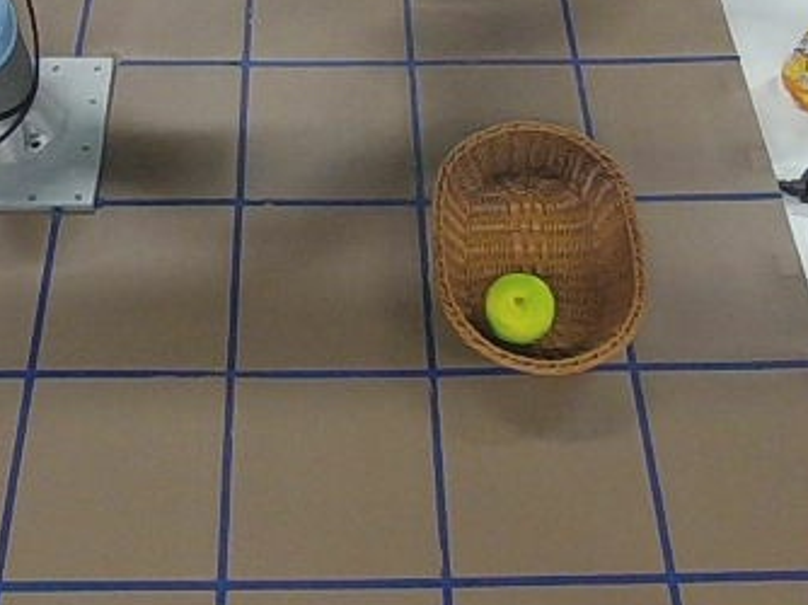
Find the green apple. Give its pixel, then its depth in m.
(521, 308), 1.008 m
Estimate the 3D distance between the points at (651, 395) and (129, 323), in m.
0.629
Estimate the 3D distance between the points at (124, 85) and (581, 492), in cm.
81.4
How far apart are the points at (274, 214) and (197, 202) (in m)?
0.104
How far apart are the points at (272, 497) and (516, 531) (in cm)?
26.9
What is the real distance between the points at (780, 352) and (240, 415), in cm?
64.6
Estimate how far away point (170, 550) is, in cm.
96.1
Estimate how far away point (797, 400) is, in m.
1.038
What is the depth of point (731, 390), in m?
1.044
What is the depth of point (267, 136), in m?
1.234
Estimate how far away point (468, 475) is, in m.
1.002
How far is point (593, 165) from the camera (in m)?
1.141
